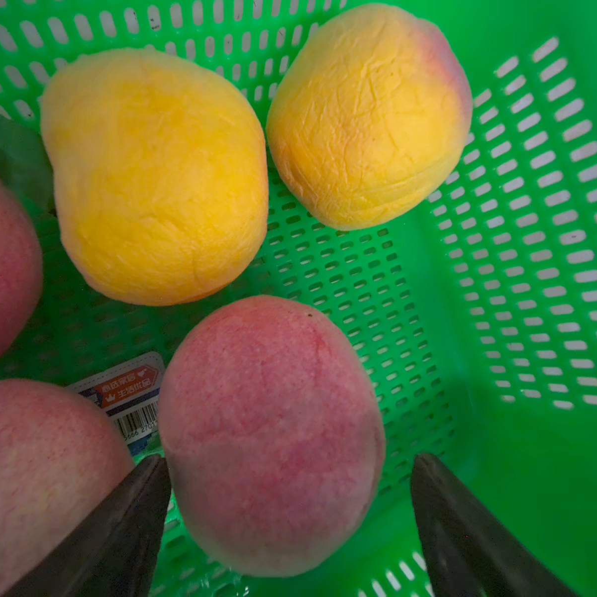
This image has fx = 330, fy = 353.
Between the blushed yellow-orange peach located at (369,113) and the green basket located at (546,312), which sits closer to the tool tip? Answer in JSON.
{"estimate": "blushed yellow-orange peach"}
